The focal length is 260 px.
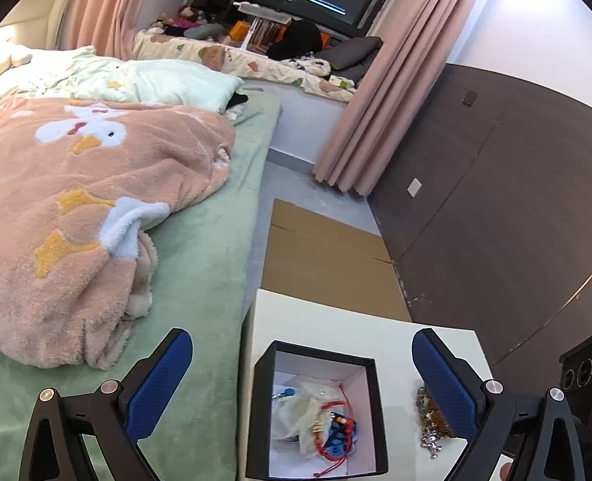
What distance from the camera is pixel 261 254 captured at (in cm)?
102.7

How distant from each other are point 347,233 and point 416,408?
3.872 ft

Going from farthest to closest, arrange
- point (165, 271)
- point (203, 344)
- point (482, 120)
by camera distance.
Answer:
1. point (482, 120)
2. point (165, 271)
3. point (203, 344)

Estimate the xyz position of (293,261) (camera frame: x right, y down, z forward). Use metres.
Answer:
(-0.011, 0.085, 1.072)

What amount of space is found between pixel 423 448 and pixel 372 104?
154.7 cm

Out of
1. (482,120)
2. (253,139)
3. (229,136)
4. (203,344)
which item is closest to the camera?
(203,344)

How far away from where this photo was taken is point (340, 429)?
195mm

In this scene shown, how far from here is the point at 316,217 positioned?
1.40m

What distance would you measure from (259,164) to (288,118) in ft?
3.60

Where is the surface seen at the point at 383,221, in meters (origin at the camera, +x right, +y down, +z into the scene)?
(0.538, -0.117, 1.552)

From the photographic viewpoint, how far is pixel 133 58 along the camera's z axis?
3.725 ft

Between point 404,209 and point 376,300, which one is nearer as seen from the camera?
point 376,300

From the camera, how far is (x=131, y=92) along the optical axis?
1.683ft

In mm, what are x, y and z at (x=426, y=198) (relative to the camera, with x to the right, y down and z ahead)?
(660, -218, 1210)

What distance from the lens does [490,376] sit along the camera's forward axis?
33.7 cm

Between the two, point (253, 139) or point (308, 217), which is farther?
point (308, 217)

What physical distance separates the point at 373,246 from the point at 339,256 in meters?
0.29

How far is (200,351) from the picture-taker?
0.23 m

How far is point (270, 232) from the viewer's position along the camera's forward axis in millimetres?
1154

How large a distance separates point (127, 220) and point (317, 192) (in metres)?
1.48

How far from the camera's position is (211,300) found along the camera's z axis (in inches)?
10.91

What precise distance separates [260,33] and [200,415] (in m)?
2.40

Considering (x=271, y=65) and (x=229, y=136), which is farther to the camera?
(x=271, y=65)
